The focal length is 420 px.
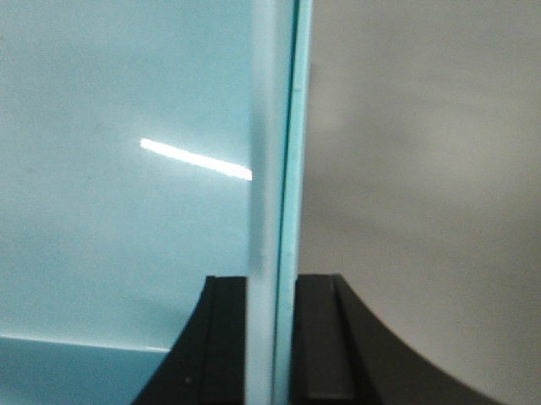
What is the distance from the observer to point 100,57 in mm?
198

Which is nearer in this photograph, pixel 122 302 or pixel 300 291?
pixel 300 291

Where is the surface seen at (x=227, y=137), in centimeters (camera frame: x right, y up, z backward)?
(-2.1, 2.5, -20.8)

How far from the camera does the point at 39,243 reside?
211 millimetres

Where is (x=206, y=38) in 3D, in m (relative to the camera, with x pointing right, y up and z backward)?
(-0.030, 0.073, -0.202)

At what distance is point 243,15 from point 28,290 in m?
0.174

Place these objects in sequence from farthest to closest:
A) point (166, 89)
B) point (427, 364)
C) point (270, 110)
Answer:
1. point (166, 89)
2. point (270, 110)
3. point (427, 364)

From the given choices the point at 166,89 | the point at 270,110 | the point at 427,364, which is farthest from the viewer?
the point at 166,89

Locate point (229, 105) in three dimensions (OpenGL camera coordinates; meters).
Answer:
(-0.020, 0.042, -0.209)

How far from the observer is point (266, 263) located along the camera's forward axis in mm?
101

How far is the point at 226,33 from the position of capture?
0.657ft

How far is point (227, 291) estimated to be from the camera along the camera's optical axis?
0.329ft

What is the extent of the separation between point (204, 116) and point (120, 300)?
4.15 inches

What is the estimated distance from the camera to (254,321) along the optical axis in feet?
0.324

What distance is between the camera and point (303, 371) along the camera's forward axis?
0.080 m

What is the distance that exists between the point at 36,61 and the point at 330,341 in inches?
7.52

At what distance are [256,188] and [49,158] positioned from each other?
0.142 meters

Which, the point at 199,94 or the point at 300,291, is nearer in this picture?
the point at 300,291

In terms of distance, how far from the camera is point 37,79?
0.201m

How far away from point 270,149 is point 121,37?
0.411 ft

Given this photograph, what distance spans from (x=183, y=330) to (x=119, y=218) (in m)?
0.137

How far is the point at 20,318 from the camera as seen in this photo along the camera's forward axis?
0.216 meters

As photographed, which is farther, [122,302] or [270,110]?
[122,302]
